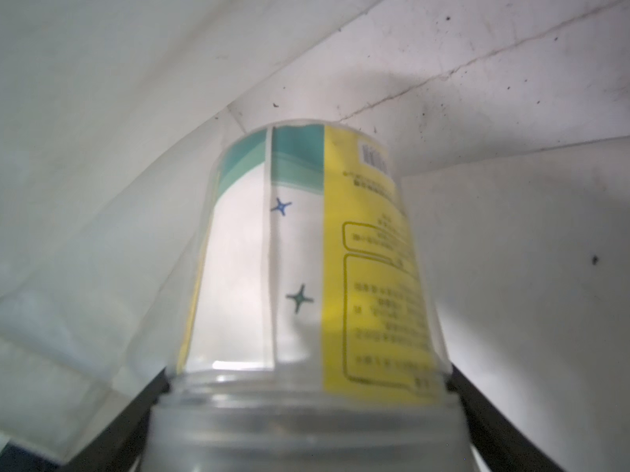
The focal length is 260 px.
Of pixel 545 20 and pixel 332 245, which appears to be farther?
pixel 545 20

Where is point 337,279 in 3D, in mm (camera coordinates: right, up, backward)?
(6, -10, -70)

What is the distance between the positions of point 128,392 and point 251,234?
0.124 meters

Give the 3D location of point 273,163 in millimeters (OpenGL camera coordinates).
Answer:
(-13, 21, -81)

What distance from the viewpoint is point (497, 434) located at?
6.7 centimetres

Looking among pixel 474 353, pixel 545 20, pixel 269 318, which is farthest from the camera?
pixel 474 353

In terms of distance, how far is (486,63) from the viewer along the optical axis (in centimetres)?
14.4

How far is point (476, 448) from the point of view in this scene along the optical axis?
0.239 feet

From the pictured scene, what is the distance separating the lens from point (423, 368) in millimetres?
72

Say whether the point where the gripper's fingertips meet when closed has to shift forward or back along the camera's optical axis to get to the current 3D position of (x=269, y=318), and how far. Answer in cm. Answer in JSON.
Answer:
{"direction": "back", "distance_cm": 3.3}

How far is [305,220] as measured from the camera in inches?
2.93

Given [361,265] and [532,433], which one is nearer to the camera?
[361,265]

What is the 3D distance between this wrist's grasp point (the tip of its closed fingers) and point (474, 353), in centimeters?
11.5

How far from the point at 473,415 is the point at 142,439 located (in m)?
0.086

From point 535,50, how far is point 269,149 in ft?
0.463

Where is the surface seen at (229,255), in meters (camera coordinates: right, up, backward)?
(-0.024, -0.005, -0.073)

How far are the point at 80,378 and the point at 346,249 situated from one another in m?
0.144

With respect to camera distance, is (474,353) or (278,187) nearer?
(278,187)

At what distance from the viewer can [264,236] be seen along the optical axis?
7.2 cm

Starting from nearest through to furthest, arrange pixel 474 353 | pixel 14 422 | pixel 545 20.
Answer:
pixel 14 422 < pixel 545 20 < pixel 474 353

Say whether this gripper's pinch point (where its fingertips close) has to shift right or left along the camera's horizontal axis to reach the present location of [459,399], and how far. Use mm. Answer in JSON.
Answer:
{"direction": "right", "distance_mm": 43}

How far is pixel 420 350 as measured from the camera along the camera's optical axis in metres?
0.074

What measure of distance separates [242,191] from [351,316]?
0.047 metres

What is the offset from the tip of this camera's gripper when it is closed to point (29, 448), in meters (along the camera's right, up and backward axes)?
(-0.116, -0.035, -0.007)

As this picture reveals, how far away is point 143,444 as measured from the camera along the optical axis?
6.7 cm

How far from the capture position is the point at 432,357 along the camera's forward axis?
80 mm
